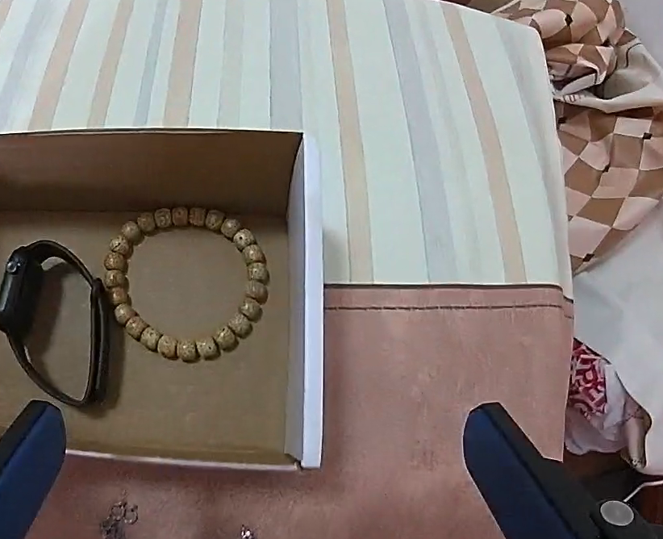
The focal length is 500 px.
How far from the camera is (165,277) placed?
222mm

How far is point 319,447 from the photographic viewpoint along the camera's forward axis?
0.145m

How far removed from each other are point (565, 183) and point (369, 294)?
458mm

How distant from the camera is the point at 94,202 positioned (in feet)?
0.716

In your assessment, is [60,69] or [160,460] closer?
[160,460]

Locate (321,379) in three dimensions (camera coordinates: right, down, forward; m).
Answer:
(-0.003, 0.034, 0.152)

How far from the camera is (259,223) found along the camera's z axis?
23.7 cm

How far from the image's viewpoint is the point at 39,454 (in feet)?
0.273

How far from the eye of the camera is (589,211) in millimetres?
577

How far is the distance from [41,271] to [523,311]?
241 mm

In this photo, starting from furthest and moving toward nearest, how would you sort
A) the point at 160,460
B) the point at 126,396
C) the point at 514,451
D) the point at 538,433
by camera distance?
the point at 538,433 → the point at 126,396 → the point at 160,460 → the point at 514,451

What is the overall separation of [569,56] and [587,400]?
44.7cm

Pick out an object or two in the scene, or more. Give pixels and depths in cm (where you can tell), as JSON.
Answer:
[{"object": "wooden bead bracelet", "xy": [186, 282]}, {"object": "thin dark chain", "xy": [114, 536]}, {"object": "open cardboard box", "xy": [307, 298], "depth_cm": 16.0}, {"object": "black smartwatch", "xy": [53, 319], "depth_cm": 20.7}]

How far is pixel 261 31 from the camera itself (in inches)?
11.21

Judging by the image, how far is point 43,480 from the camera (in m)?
0.084

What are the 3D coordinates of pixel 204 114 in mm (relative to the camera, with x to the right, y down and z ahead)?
(-69, -86, 259)

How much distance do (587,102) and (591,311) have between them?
0.281 metres

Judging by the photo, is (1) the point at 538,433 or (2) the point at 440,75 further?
(2) the point at 440,75
